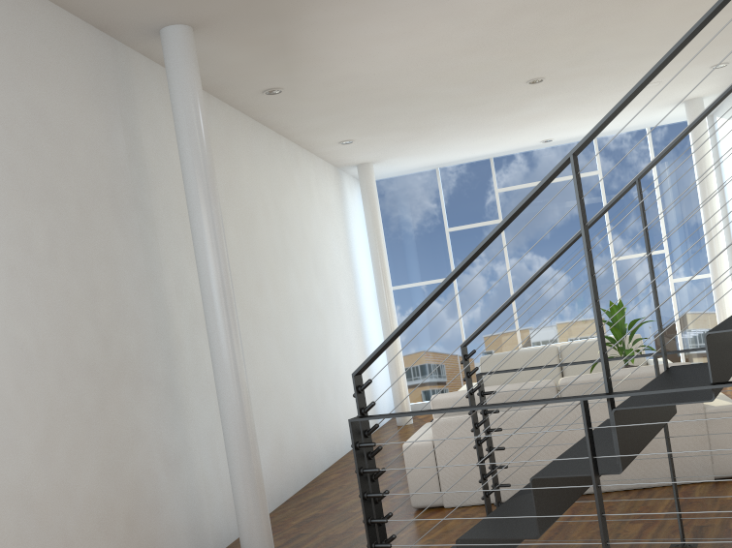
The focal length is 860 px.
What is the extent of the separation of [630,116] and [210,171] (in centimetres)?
492

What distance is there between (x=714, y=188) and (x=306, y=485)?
14.0 feet

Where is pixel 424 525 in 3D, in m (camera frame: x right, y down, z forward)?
(0.27, 1.18, 3.95)

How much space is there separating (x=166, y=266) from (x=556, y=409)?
1967mm

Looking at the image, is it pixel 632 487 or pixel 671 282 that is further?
pixel 671 282

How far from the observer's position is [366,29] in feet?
14.2

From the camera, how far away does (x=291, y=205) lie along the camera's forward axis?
6.21m

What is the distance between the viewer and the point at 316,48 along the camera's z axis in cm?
449

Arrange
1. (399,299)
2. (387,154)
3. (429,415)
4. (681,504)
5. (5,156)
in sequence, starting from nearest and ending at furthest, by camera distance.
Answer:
(5,156) < (681,504) < (387,154) < (429,415) < (399,299)

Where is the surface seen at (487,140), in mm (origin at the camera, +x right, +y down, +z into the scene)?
(1072, -1174, 7713)

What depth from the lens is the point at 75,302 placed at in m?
3.19

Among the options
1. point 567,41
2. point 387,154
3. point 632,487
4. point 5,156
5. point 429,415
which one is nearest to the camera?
point 5,156

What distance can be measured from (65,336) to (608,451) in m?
1.91

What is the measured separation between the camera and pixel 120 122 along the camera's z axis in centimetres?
382

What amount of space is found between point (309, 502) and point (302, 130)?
2.70m

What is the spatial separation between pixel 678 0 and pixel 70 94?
10.3 ft

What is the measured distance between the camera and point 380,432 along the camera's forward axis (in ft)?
24.6

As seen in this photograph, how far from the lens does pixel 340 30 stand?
14.0ft

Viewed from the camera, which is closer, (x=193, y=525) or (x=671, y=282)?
(x=193, y=525)

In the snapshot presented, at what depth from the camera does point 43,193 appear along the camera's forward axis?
3.12m

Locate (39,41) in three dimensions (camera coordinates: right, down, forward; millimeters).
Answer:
(-1224, -870, 3282)

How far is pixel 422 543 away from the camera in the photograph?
11.9 ft

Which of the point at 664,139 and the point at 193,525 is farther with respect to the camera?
the point at 664,139
